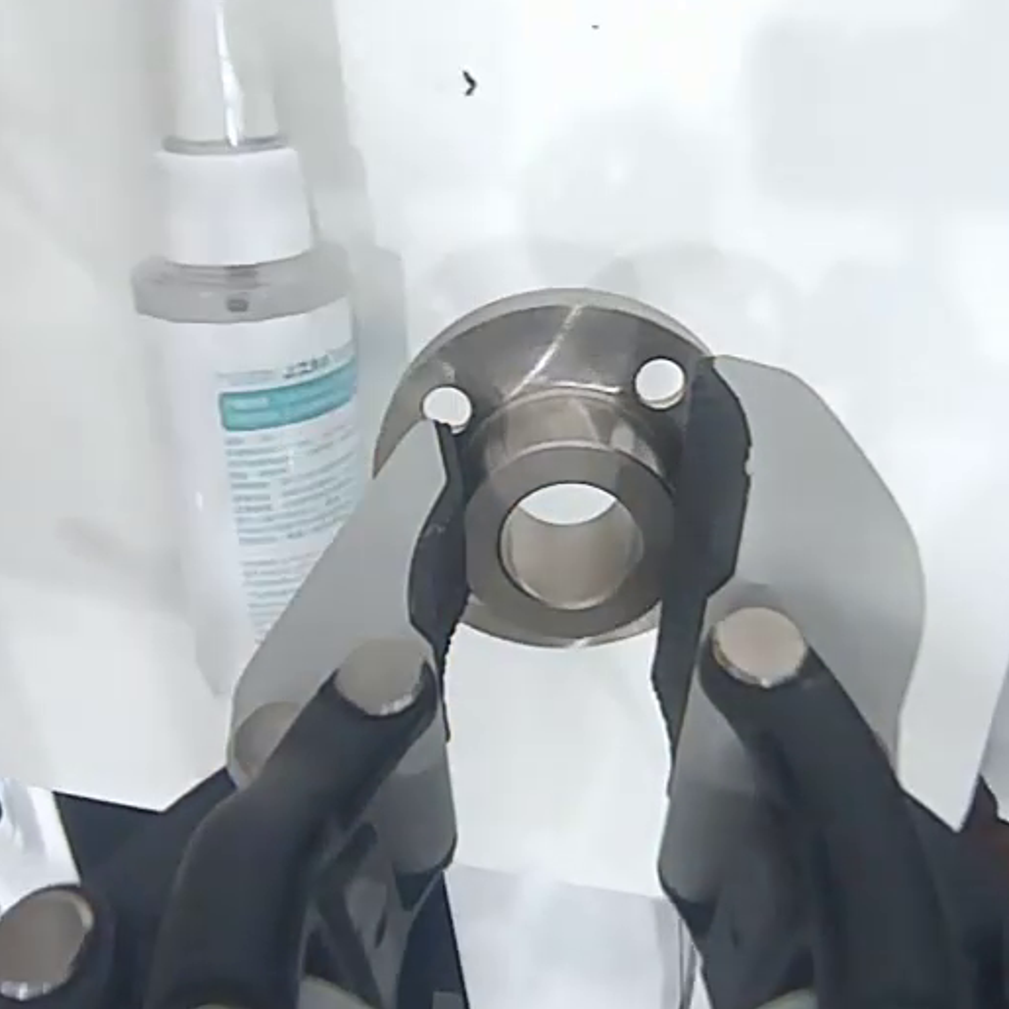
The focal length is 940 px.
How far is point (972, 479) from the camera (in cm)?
18.5
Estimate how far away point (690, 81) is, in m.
0.165
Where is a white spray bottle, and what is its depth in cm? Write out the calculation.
Position in the image: (255, 365)
Edges: (151, 352), (353, 314)
Apparent size = sqrt((353 - 151)**2 + (352 - 314)**2) = 206 px
Physical size ~ 3.6 cm
Depth = focal length * physical size / apparent size = 940 * 3.6 / 206 = 16.4 cm
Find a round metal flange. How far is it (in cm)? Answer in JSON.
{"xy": [557, 357], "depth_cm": 12.0}
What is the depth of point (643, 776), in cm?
23.7
